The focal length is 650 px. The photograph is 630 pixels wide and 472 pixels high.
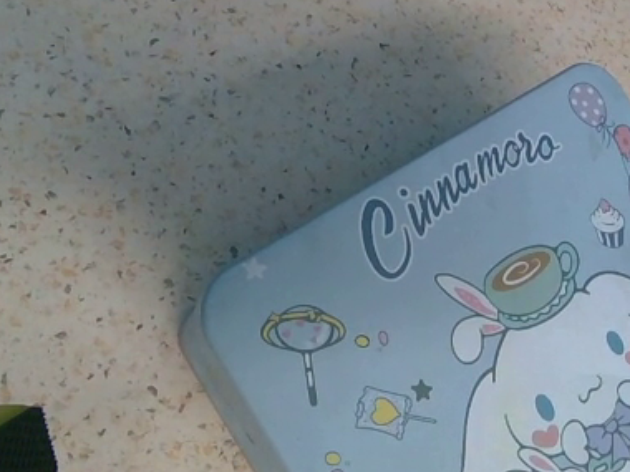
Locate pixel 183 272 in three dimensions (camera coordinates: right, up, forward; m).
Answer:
(-0.048, -0.013, 0.242)

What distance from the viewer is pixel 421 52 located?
0.30 meters

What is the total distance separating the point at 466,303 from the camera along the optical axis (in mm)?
188

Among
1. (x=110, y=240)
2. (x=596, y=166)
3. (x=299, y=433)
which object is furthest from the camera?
(x=110, y=240)

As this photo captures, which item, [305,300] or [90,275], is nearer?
[305,300]

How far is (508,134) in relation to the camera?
207 millimetres

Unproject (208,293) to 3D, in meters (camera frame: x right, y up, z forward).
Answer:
(-0.027, -0.015, 0.168)

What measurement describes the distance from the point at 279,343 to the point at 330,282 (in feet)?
0.07

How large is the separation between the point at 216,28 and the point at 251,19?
0.054 ft

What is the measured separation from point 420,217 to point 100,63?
144 millimetres

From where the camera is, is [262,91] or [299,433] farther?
[262,91]

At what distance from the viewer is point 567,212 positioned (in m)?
0.21

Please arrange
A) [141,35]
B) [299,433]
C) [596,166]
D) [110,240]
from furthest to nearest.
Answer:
[141,35] > [110,240] > [596,166] > [299,433]

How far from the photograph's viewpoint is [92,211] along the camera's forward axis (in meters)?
0.24

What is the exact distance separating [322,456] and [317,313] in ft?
0.12

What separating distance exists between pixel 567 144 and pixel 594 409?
0.284 ft

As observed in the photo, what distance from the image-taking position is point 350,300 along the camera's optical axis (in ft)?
0.58

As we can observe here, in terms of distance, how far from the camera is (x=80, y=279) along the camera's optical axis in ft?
0.76

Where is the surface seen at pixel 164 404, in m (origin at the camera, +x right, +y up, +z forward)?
(-0.052, -0.058, 0.229)

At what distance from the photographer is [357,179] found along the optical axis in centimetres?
27.2

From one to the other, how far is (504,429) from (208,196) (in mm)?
137

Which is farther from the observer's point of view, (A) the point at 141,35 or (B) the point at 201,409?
(A) the point at 141,35

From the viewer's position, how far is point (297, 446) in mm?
164
